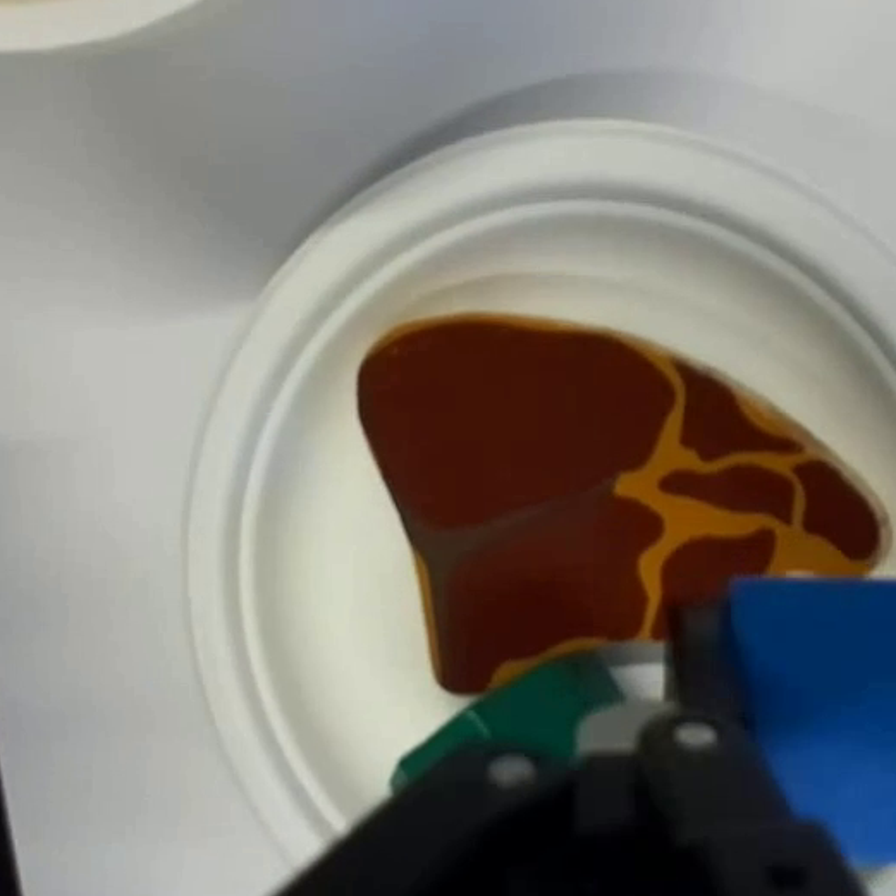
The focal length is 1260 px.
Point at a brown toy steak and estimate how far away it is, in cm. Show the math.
Pixel: (542, 477)
Edge pixels: (401, 522), (771, 408)
Size in pixels = sqrt((771 - 401)**2 + (522 - 408)**2) = 387 px
Real size ~ 6.6 cm
Distance from the camera = focal length * real size / size in pixels = 1260 * 6.6 / 387 = 21.5 cm
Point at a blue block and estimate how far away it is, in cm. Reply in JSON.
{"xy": [860, 733], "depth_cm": 15.5}
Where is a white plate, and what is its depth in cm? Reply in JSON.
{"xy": [310, 509], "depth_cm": 23.2}
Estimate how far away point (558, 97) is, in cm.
21.5
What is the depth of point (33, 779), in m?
0.27
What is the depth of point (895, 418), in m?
0.20
